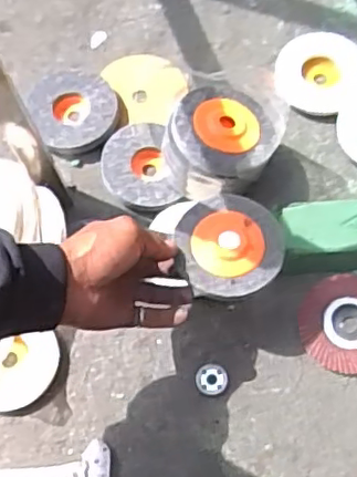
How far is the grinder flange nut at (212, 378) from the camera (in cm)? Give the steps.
Edges: (194, 380), (229, 380)
Real size ≈ 3.3 cm
Size in pixels = 229 − 194 = 35 px
Focal length ≈ 650 px
Depth = focal length × real size ÷ size in pixels = 650 × 3.3 ÷ 35 = 61.3 cm
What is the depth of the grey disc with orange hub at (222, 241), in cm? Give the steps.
Edges: (172, 239), (285, 239)
Real size ≈ 9.6 cm
Size in pixels = 285 − 172 = 113 px
Depth = focal length × real size ÷ size in pixels = 650 × 9.6 ÷ 113 = 55.2 cm
